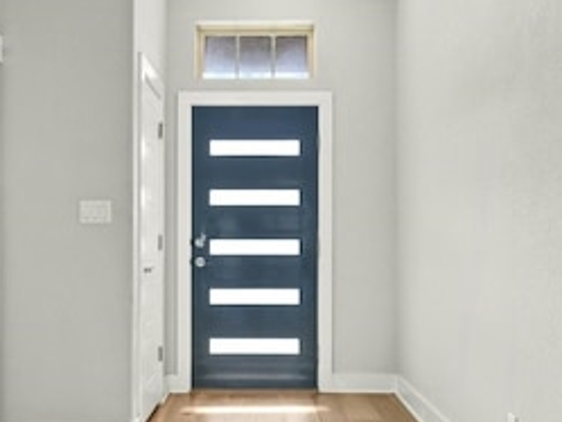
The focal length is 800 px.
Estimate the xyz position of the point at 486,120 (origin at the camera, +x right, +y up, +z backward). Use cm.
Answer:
(85, 37, -340)

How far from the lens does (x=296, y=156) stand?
557 cm

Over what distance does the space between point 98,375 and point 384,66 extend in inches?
117

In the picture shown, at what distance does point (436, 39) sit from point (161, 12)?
6.21 feet

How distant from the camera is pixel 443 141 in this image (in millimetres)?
4159

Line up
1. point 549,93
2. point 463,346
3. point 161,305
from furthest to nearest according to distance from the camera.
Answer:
point 161,305 > point 463,346 > point 549,93

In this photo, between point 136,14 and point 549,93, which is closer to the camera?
point 549,93

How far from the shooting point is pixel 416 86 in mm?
4871

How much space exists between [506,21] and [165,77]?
2.87 meters

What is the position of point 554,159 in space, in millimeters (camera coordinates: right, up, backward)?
(870, 163, -2619)

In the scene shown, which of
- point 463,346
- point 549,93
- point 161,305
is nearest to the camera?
point 549,93

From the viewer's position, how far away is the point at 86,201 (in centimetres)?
395

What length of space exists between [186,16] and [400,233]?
207 cm

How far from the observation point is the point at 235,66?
5612 mm

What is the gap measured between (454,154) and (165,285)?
2.36 metres

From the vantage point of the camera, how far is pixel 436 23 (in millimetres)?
4362

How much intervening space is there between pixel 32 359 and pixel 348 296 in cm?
235

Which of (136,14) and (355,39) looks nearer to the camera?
(136,14)

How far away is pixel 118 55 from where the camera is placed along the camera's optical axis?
3990mm

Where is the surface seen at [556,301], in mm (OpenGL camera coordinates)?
(868, -288, -2570)

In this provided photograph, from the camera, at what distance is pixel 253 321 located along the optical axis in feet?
18.2

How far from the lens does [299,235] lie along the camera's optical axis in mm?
5565
